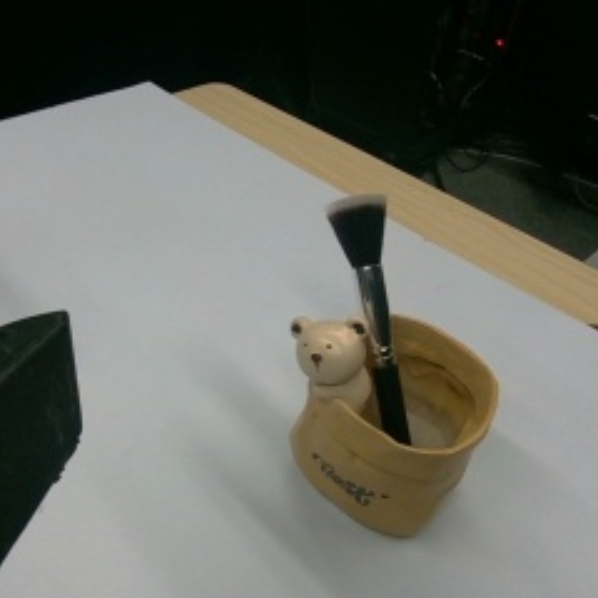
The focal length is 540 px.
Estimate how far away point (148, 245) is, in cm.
40.7
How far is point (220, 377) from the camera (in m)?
0.320
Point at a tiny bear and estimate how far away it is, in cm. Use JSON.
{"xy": [332, 342], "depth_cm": 20.8}
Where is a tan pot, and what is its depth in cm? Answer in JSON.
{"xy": [387, 479], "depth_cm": 22.0}
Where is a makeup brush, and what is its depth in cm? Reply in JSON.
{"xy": [355, 213], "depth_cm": 23.4}
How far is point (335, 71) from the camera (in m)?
1.578
